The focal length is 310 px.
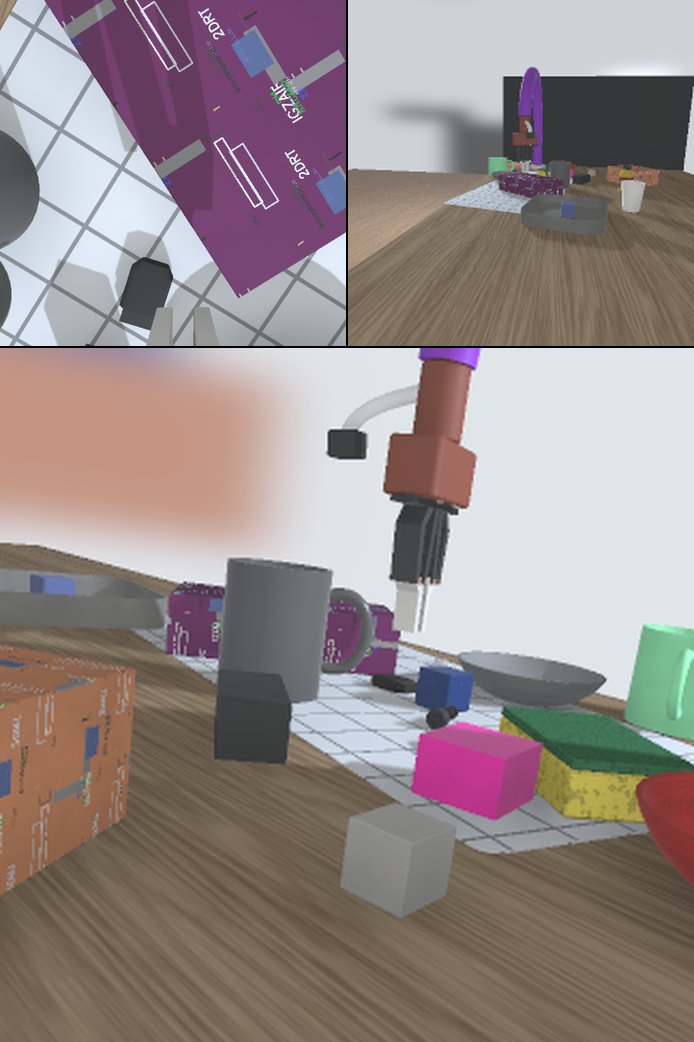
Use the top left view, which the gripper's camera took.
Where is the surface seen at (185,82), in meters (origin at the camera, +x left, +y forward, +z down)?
(-0.005, 0.131, -0.039)

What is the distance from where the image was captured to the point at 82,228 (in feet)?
0.646

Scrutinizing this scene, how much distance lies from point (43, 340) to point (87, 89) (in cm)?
16.1

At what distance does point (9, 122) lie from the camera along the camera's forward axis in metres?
0.195

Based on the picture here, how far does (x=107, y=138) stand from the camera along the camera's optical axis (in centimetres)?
19.2

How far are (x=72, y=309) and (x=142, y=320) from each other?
47 mm

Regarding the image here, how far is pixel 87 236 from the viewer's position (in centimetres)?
19.7

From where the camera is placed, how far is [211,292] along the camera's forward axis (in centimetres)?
19.5

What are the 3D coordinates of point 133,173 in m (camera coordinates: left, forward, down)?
(0.024, 0.192, 0.000)

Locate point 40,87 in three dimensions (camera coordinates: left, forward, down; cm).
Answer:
(7.9, 19.2, -5.1)

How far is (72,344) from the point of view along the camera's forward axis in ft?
0.667

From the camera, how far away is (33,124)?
0.636 feet

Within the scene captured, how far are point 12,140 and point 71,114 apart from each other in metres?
0.038

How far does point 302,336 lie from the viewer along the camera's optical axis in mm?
193

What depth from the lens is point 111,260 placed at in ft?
0.648
